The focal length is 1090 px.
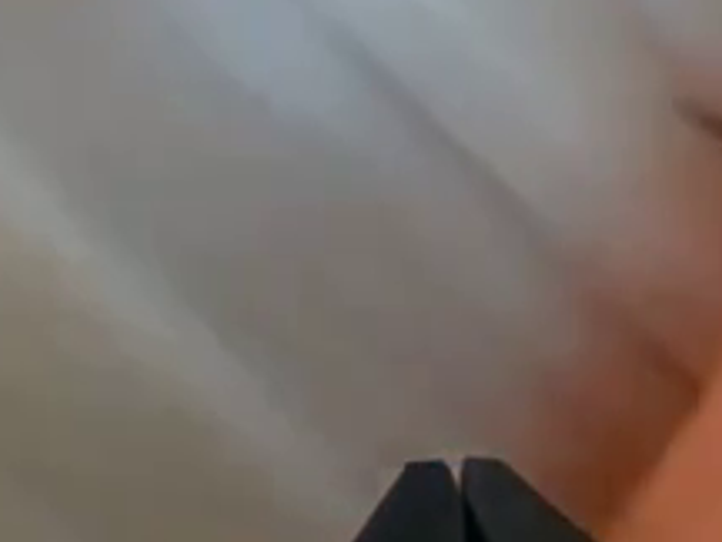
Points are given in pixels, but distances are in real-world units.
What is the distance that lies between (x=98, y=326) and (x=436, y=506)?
0.041m

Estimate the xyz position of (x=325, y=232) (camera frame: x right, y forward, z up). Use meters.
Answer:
(-0.004, 0.116, 0.004)

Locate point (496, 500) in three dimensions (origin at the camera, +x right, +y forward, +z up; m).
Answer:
(0.012, 0.093, -0.020)

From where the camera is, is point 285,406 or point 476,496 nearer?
point 476,496

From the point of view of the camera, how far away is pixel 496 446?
12.0 centimetres

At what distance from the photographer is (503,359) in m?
0.120

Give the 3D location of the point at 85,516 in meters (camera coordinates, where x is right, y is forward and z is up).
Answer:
(-0.029, 0.111, -0.025)

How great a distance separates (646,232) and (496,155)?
1.9 cm

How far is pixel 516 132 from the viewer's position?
0.395ft

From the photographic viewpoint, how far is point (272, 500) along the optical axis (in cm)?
11.5

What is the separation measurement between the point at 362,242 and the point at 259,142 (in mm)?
15

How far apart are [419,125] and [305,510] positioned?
1.69 inches

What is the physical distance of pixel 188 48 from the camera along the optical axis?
11.4cm

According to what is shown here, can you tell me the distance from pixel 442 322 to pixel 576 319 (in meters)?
0.015

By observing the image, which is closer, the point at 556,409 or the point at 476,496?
the point at 476,496

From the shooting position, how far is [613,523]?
12.1 cm

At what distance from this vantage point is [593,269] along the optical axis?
122 millimetres

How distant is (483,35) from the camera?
12.0 cm

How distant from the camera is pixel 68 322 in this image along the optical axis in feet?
0.364
